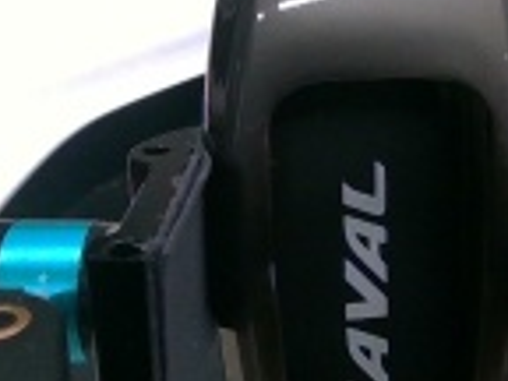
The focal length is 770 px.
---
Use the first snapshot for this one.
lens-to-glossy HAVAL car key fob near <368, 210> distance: 8.2 centimeters
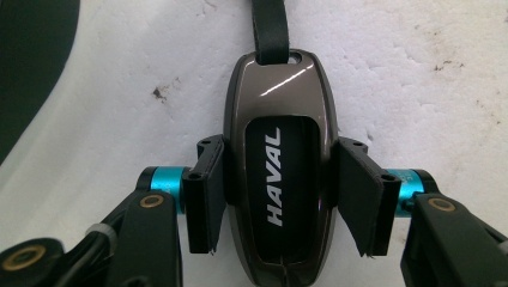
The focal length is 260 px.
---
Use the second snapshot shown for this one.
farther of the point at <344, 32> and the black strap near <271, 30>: the point at <344, 32>
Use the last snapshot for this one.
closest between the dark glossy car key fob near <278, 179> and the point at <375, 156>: the dark glossy car key fob near <278, 179>
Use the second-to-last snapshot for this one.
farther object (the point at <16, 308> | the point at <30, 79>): the point at <30, 79>
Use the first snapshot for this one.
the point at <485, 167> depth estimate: 8.0 centimeters
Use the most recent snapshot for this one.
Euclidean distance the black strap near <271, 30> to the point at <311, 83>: 2.1 centimeters
